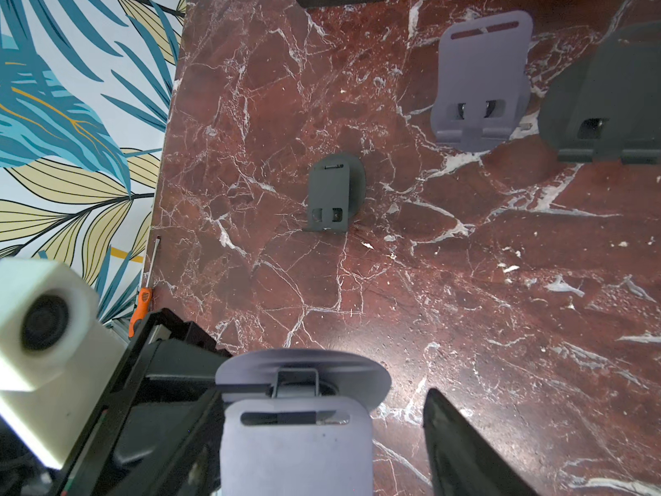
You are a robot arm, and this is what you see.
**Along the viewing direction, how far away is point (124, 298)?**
It's 63.1 centimeters away.

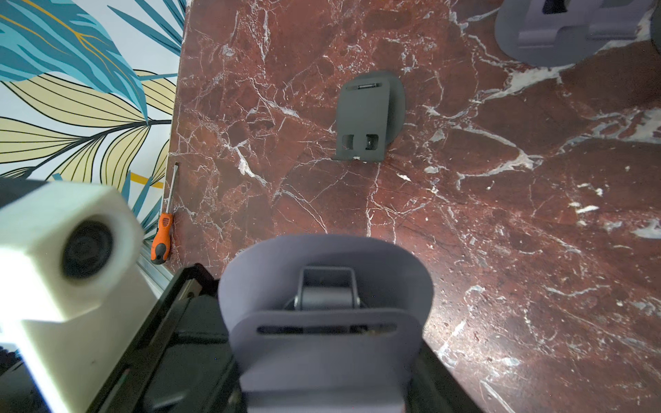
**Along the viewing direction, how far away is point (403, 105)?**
It's 25.0 centimeters away.

